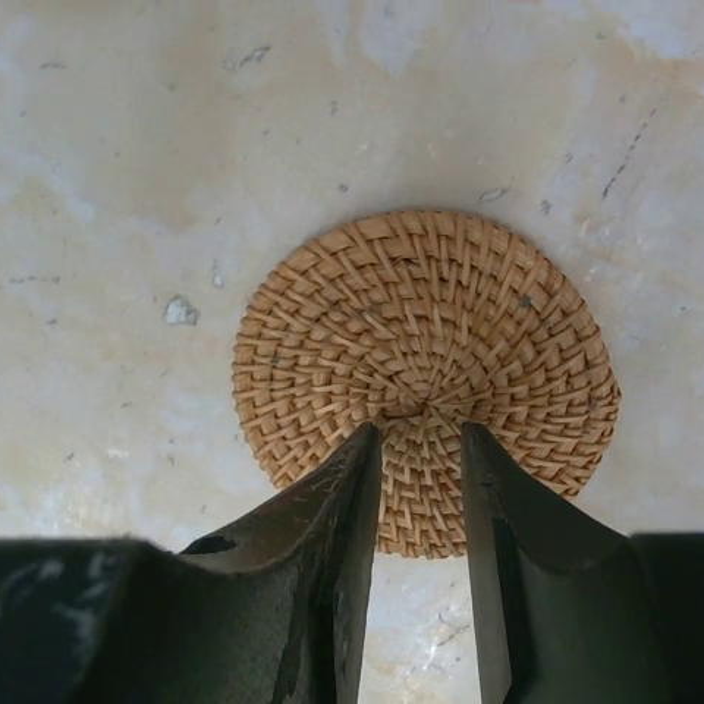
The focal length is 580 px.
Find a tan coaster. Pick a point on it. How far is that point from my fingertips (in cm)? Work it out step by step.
Where the fingertips would meet: at (422, 435), depth ≈ 14.9 cm
Tan coaster: at (412, 321), depth ≈ 14.3 cm
Ahead = object depth − fingertip depth = 14.3 − 14.9 = -0.6 cm
Right of the fingertips ≈ -0.2 cm
Down from the fingertips ≈ -2.9 cm
Distance = √(ahead² + right² + down²) = √((-0.6)² + (-0.2)² + (-2.9)²) = 3.0 cm
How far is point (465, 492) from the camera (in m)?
0.14
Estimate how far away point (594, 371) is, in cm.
14.5
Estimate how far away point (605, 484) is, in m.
0.16
